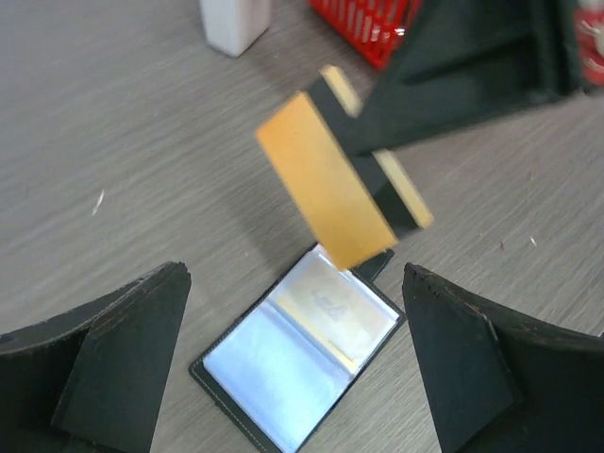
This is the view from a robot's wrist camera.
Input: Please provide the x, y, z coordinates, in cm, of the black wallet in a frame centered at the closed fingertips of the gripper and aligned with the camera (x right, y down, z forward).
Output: (-1.6, 9.4, 14.1)
